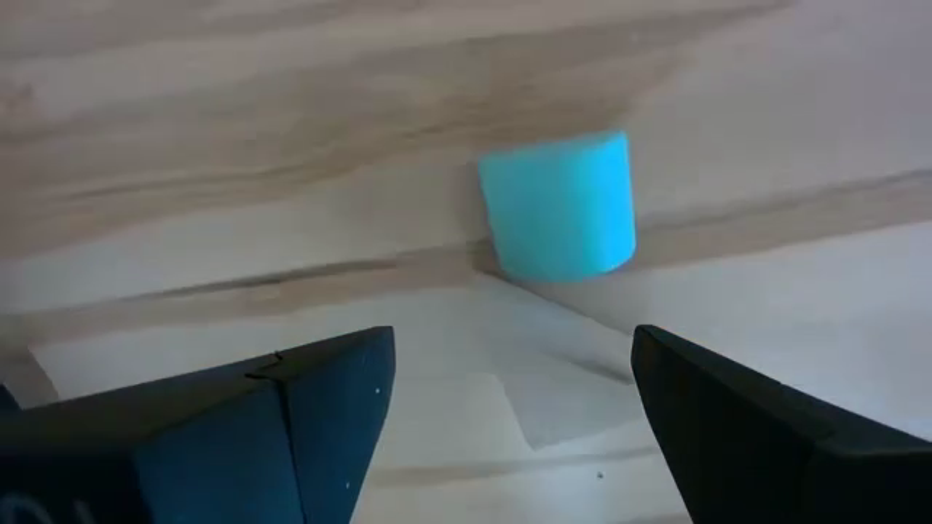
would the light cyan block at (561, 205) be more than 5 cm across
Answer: Nope
